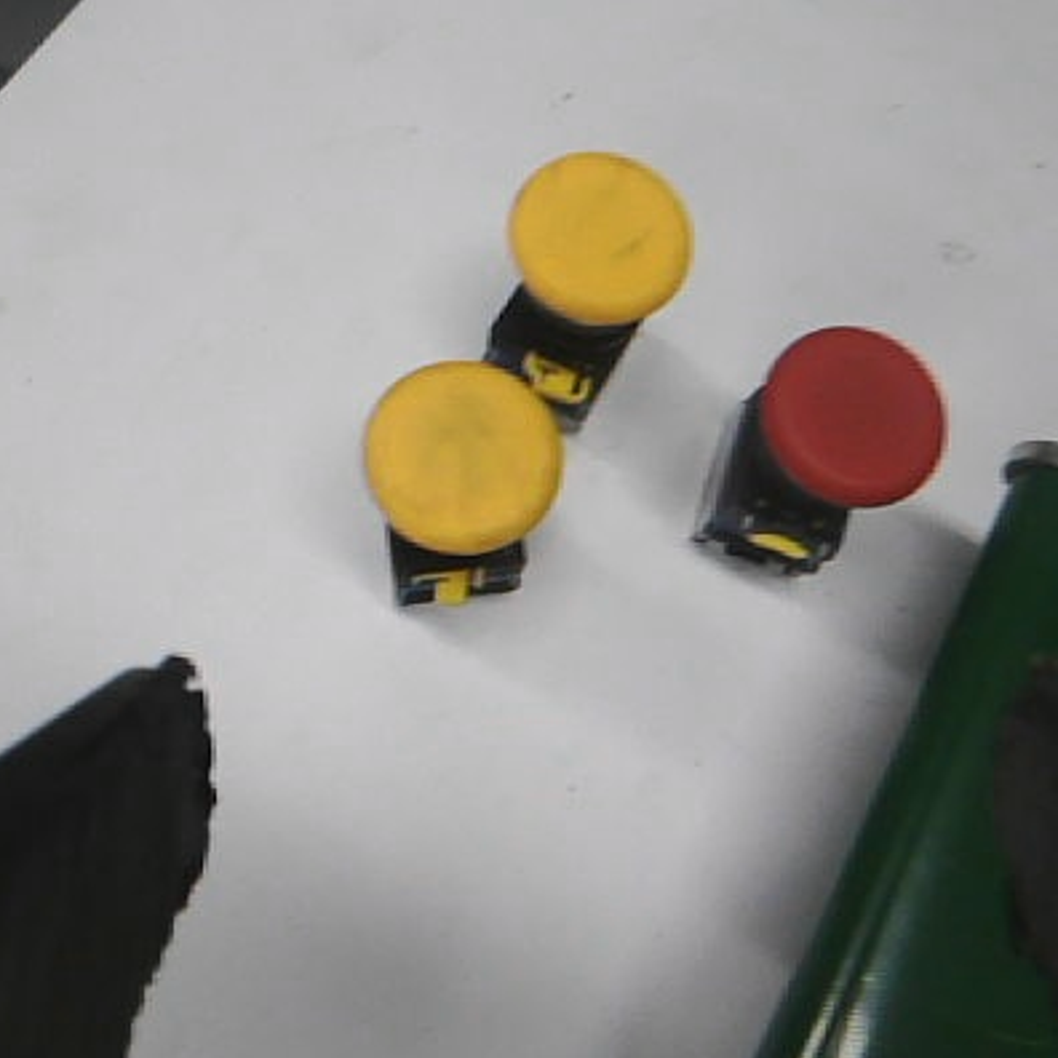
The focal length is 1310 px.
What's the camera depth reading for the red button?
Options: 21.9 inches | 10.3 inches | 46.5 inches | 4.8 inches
10.3 inches
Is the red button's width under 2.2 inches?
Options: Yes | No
Yes
